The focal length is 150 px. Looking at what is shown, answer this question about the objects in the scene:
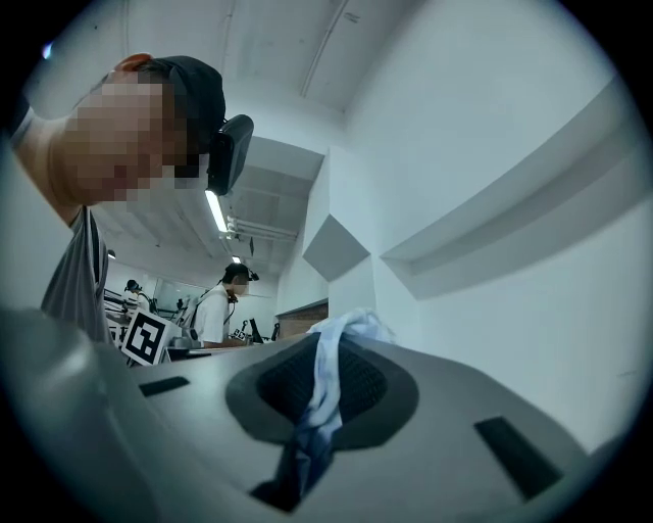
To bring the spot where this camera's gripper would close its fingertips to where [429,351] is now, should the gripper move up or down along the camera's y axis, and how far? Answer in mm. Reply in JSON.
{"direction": "down", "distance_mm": 189}

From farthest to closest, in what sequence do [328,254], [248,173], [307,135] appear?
[248,173] > [307,135] > [328,254]

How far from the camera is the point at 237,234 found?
290.3 centimetres

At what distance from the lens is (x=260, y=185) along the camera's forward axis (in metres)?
2.069

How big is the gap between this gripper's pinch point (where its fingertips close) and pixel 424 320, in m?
0.376

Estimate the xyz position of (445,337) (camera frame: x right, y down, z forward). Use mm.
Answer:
(282, 188, 286)

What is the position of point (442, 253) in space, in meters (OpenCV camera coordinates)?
(0.284, -0.010, 0.324)

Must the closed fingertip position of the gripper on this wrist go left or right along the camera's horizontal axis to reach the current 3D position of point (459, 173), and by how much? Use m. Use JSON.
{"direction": "right", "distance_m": 0.274}

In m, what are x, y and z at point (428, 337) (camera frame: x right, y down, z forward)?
(0.264, 0.206, 0.330)

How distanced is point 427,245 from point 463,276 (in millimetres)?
120

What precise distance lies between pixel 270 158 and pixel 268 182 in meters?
1.418

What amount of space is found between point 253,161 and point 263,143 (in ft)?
0.486

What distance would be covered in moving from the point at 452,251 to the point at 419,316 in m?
0.188

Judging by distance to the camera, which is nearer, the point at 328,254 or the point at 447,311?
the point at 447,311

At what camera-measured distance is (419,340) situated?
1.145 feet

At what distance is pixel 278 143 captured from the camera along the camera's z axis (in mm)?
729

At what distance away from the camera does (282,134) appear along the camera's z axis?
768mm

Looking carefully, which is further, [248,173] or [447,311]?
[248,173]

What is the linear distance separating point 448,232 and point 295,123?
1167 millimetres

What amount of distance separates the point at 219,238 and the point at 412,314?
3612mm

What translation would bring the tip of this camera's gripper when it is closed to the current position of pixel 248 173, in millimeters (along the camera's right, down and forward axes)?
(-1075, -1236, 1743)

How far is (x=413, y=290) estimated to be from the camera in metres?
0.397

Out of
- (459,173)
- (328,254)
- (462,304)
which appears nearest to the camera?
(459,173)

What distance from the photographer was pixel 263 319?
4.370 meters

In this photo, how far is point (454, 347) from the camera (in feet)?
0.849

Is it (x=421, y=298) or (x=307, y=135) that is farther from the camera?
(x=307, y=135)

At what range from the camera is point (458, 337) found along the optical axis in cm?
25.6
